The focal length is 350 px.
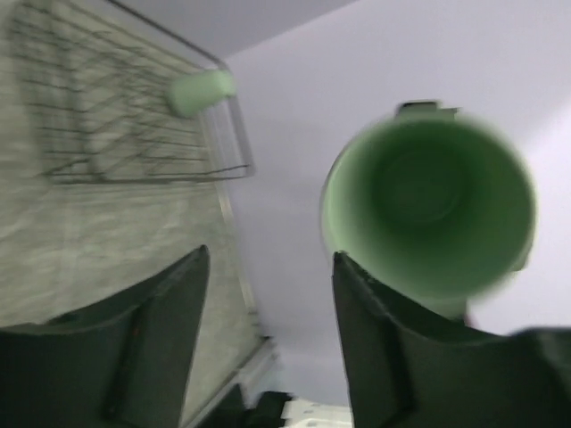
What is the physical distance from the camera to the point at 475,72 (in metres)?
0.687

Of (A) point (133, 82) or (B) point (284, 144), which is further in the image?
(B) point (284, 144)

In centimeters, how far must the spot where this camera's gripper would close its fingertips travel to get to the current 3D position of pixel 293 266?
71.1

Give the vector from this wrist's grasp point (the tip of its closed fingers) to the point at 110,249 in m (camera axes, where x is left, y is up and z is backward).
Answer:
(0.249, -0.031, -0.358)

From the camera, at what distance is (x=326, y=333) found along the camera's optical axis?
840 mm

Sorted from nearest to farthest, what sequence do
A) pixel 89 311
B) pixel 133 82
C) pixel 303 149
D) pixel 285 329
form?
pixel 89 311 → pixel 133 82 → pixel 303 149 → pixel 285 329

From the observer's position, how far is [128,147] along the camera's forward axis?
1.927 ft

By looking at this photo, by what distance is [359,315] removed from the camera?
0.096 m

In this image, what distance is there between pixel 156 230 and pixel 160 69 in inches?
13.74

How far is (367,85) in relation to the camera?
0.759 m

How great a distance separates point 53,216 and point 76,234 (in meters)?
0.037

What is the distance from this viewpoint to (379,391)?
77 millimetres

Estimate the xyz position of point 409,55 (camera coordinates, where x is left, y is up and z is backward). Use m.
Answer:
(-0.263, 0.336, -0.725)

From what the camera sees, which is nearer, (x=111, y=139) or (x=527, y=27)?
(x=111, y=139)

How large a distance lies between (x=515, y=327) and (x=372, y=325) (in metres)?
0.800

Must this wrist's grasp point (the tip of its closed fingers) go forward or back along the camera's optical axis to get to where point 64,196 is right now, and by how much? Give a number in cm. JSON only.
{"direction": "forward", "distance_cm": 31.0}

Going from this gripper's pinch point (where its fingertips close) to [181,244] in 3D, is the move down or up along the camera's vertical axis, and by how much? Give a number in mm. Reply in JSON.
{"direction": "down", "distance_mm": 36}

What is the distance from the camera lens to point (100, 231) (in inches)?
19.69

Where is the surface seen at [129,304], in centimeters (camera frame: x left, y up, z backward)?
(3.8, -2.2, -8.6)

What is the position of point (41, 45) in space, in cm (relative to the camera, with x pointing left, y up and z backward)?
(33.5, 23.5, -47.6)

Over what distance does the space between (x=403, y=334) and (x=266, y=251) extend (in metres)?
0.814

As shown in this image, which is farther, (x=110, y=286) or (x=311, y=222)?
(x=311, y=222)

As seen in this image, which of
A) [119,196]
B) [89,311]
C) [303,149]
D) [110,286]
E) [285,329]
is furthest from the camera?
[285,329]

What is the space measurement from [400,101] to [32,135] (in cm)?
65.6

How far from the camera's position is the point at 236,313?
784mm

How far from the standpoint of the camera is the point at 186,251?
0.669 meters

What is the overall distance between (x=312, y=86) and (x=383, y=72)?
157 mm
